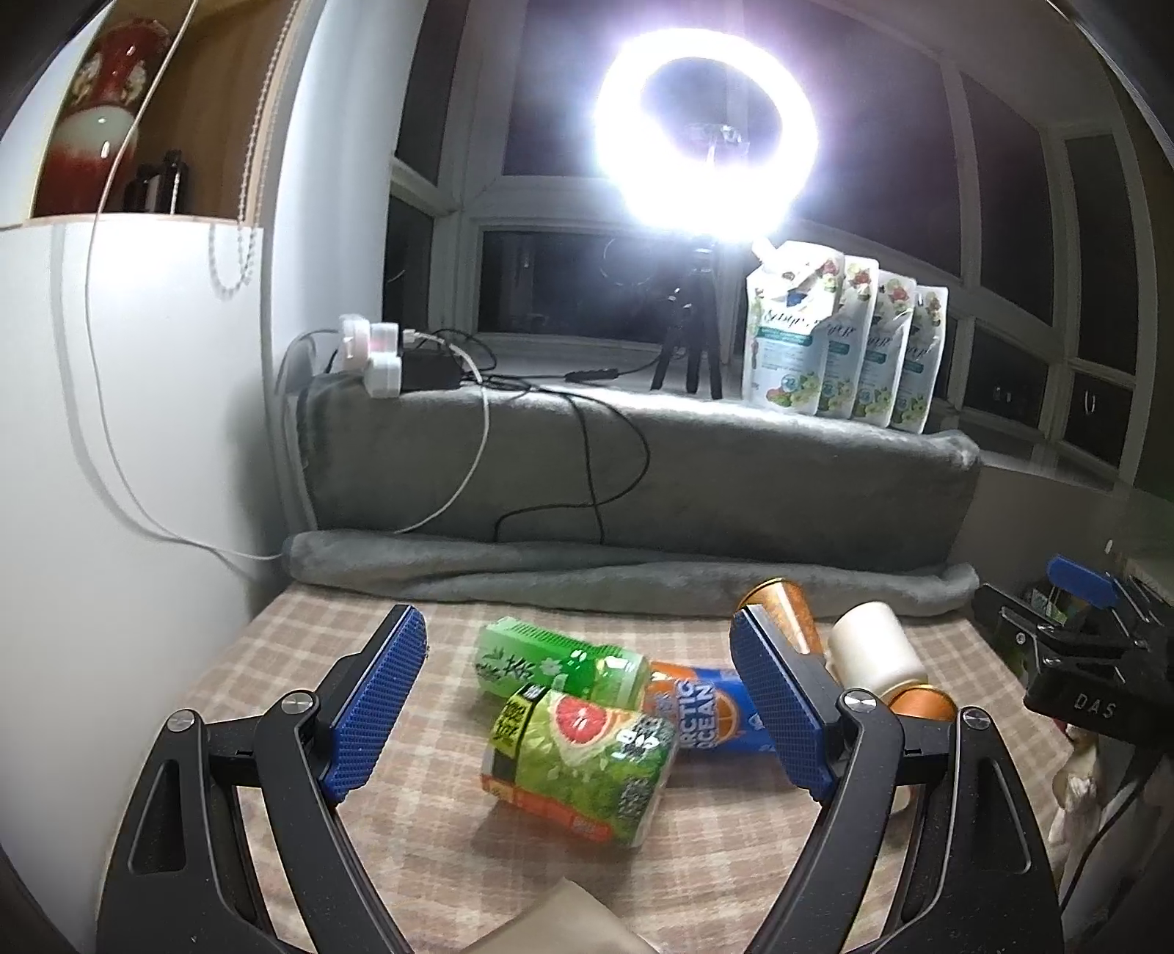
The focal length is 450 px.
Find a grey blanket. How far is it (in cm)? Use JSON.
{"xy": [588, 577], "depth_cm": 42.6}
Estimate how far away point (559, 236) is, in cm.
104.7
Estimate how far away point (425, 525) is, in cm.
46.1
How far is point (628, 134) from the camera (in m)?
0.37
